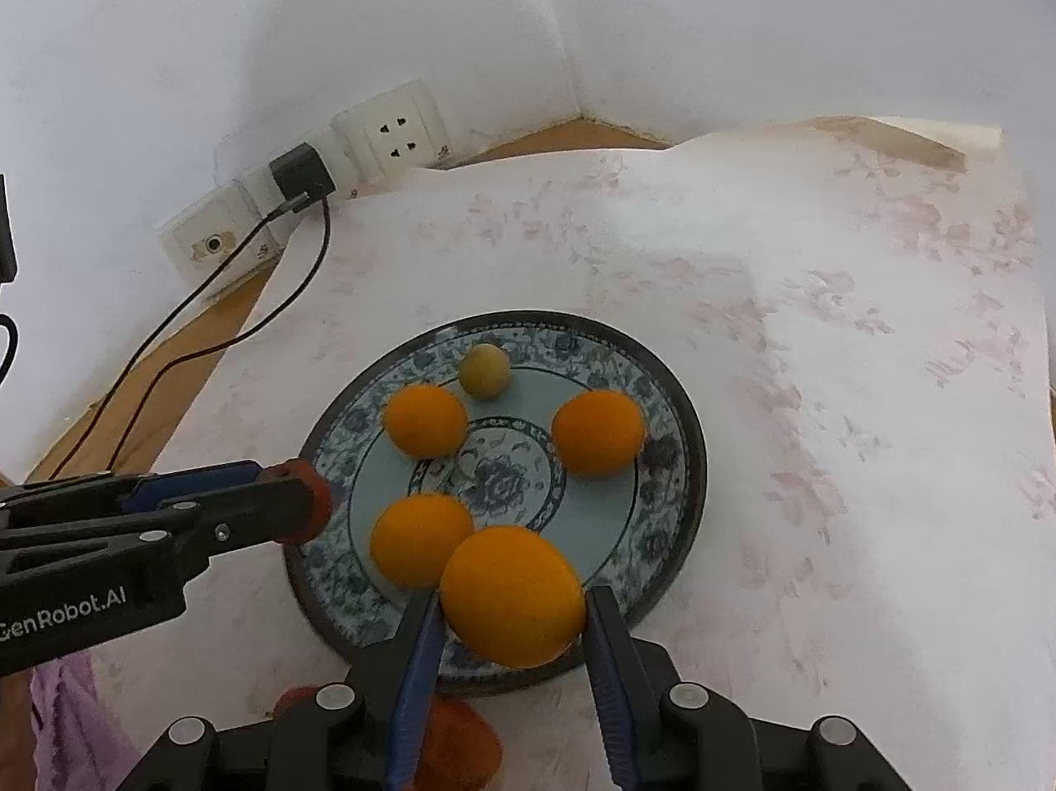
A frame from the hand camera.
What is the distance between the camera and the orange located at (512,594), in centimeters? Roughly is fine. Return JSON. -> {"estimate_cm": 11}
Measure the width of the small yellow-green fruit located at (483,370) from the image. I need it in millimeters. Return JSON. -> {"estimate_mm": 24}
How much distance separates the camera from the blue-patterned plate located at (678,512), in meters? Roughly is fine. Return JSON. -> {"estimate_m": 0.17}
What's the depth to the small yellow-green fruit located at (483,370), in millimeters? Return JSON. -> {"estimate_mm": 218}
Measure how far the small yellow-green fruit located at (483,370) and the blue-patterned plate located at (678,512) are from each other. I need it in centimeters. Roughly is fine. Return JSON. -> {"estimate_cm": 10}
